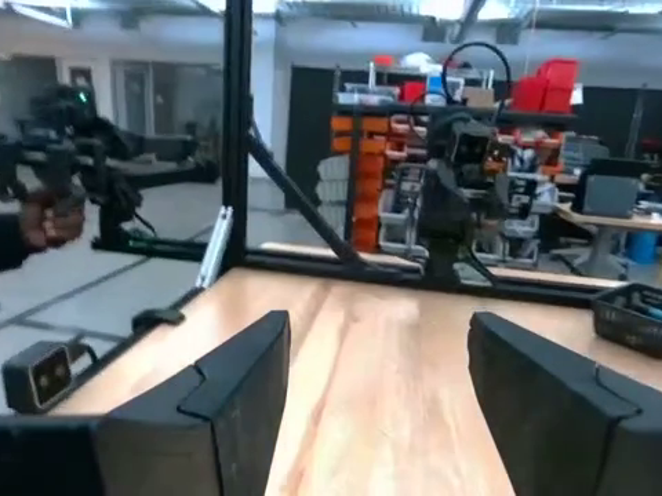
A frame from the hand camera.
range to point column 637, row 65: 4.0 metres
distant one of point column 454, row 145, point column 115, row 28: point column 115, row 28
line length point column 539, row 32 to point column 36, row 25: 4.5 metres
